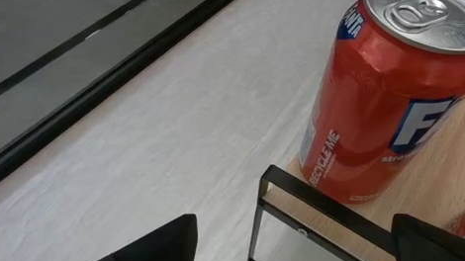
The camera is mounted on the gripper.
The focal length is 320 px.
- fingertip plane to the can located at x=416, y=36: 32 mm.
- tool-frame planar TCP move to the can located at x=416, y=36: Right by 47 mm, up by 62 mm.
